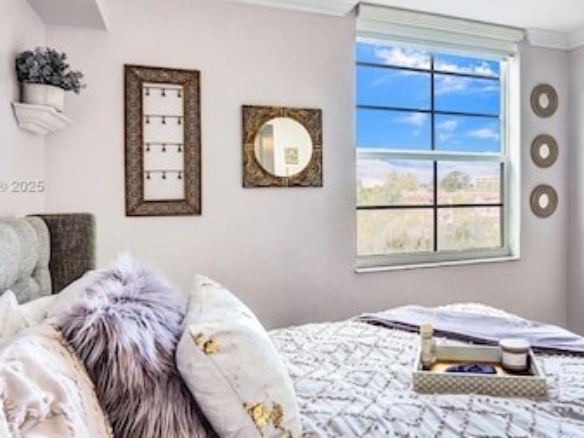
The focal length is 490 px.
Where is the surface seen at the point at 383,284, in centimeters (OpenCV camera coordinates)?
(60, 42, 313)

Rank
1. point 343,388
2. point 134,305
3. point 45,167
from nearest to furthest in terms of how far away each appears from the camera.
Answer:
1. point 134,305
2. point 343,388
3. point 45,167

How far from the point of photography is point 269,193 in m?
2.92

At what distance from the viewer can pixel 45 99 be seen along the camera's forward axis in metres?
2.22

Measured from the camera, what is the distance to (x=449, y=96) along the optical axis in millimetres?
3290

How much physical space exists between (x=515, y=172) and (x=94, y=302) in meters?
2.99

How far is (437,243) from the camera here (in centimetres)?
330

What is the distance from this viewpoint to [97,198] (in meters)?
2.72

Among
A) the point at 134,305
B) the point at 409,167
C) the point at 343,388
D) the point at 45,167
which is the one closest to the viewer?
the point at 134,305

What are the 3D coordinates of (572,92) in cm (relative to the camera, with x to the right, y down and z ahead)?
(210, -95, 335)

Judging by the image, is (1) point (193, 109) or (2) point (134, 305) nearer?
(2) point (134, 305)

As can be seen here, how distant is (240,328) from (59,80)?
1533 mm

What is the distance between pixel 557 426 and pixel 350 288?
6.16ft

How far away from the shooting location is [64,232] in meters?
2.36

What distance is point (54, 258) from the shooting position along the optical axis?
2.32m

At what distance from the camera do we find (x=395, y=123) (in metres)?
3.19

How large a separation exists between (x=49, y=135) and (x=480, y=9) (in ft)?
8.37

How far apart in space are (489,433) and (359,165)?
2121mm

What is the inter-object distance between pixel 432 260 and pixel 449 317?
115 centimetres

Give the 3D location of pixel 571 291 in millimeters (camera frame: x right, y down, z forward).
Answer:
(2105, 552, 3460)

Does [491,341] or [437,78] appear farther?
[437,78]

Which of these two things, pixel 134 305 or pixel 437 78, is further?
pixel 437 78

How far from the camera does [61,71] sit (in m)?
2.26
